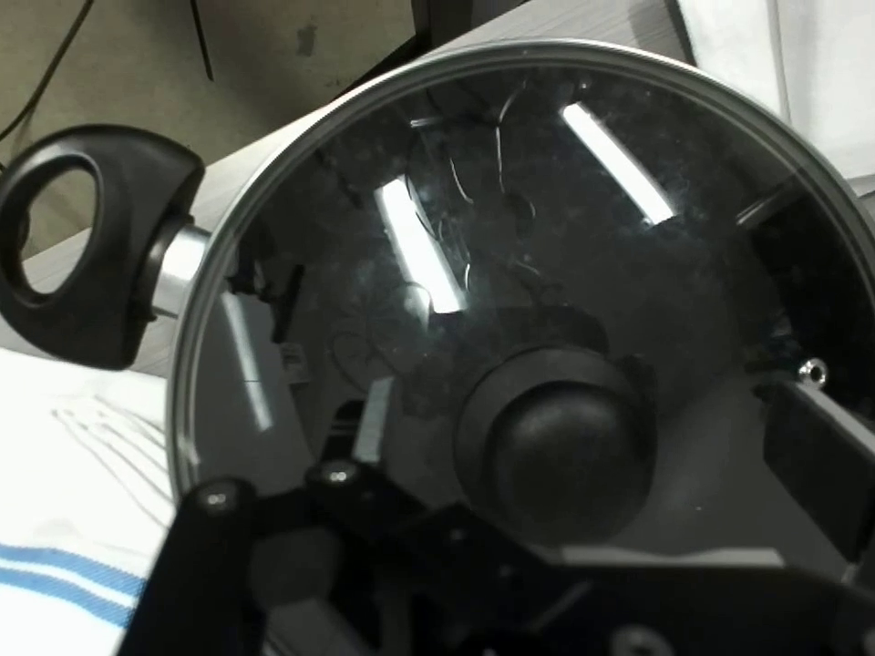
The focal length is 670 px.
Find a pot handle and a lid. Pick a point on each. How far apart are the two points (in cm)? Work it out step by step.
Pot handle: pixel (123, 263), depth ≈ 22.2 cm
Lid: pixel (620, 273), depth ≈ 21.1 cm
Gap in the image plane ≈ 16.2 cm
Depth gap = 22.2 - 21.1 = 1.1 cm
Total distance = √(gap in the image plane² + depth gap²) = √(16.2² + 1.1²) = 16.2 cm
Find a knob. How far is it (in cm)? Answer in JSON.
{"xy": [569, 445], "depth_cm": 17.0}
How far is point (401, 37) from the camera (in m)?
1.165
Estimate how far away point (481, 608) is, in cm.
8.1
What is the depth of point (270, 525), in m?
0.106
